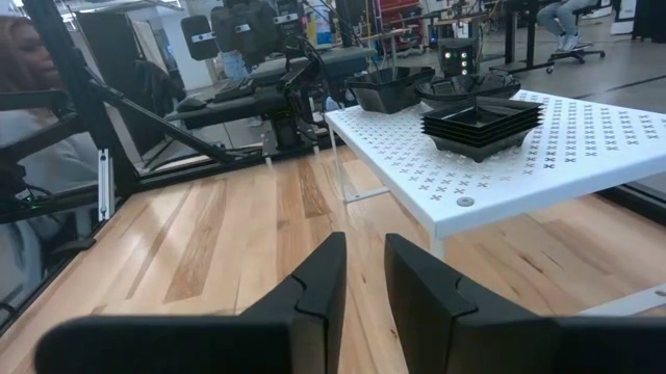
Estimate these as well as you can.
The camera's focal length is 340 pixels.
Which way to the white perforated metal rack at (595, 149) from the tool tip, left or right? I'd say right.
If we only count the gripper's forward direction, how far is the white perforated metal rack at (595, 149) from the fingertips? 13cm or so.
